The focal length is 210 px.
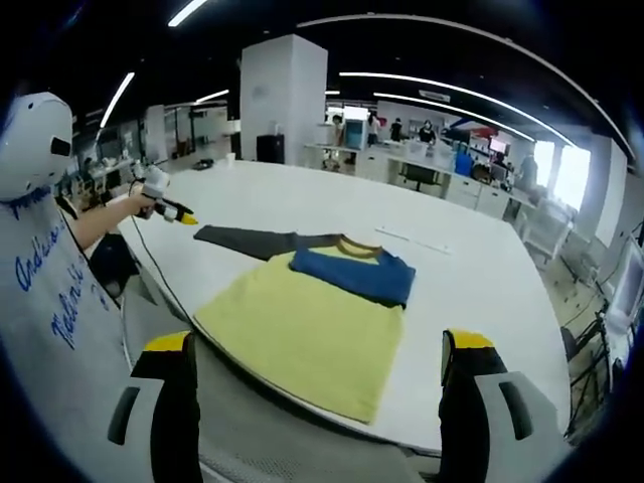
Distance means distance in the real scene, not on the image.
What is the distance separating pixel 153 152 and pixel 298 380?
22.526 ft

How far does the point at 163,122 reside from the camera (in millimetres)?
4243

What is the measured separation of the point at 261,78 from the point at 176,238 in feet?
10.17

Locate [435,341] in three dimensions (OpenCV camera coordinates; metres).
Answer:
(0.225, 0.193, 0.332)

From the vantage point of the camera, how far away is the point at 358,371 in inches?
11.43

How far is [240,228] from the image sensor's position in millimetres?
662

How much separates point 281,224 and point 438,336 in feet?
1.84

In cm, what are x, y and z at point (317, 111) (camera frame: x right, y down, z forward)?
(-1.4, -214.8, 303.3)

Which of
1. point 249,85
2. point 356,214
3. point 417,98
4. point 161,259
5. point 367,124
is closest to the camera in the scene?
point 161,259

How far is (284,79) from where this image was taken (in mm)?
2332

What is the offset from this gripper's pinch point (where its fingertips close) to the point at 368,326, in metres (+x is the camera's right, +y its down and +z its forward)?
(0.084, 0.105, 0.242)

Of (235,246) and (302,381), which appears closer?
(302,381)

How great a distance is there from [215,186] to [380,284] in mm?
999

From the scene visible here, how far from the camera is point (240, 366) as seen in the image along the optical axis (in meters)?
0.29

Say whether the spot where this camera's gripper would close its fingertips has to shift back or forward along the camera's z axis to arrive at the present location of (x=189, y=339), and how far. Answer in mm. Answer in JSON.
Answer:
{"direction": "back", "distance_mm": 36}

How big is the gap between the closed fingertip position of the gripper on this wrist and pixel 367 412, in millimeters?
225

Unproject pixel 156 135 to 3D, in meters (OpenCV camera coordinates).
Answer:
(-4.697, -3.088, 4.250)

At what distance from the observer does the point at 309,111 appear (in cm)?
287.6

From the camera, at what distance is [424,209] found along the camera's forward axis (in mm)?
891

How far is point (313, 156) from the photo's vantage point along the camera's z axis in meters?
3.34

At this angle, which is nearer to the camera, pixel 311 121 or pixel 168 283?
pixel 168 283

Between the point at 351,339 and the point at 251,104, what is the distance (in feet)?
11.59

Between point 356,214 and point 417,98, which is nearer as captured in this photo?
point 356,214

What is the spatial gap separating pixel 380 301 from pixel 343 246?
0.22m

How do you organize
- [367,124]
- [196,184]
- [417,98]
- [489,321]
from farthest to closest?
[417,98], [367,124], [196,184], [489,321]

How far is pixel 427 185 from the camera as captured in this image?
3218 mm

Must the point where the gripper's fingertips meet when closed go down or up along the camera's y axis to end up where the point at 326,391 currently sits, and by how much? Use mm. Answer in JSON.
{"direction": "down", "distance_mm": 169}
